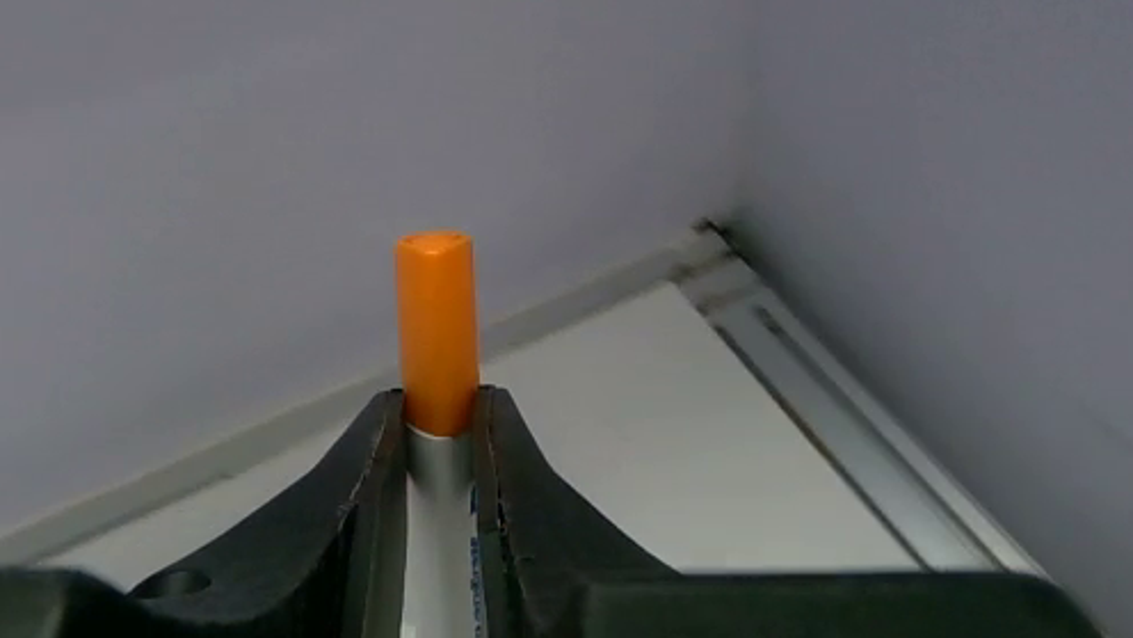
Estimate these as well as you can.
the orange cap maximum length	1.3 inches
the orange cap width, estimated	0.5 inches
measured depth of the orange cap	5.3 inches
